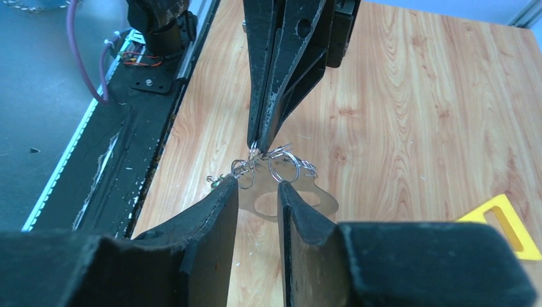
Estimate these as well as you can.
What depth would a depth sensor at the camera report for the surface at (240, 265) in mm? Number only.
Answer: 359
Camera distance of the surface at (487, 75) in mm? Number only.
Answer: 551
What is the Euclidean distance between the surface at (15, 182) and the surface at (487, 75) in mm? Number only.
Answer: 842
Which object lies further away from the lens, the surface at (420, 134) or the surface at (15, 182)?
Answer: surface at (420, 134)
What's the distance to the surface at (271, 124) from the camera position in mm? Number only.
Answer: 169
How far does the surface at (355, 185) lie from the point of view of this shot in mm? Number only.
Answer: 422
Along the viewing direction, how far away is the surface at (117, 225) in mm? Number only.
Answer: 369
